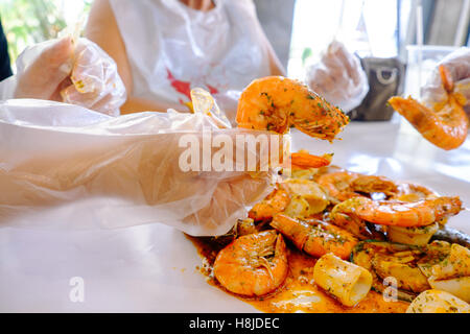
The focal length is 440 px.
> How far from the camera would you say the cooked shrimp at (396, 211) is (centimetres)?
The camera is 36.8 centimetres from the cooked shrimp at (396, 211).
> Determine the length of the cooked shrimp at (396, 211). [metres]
About 0.110 metres.
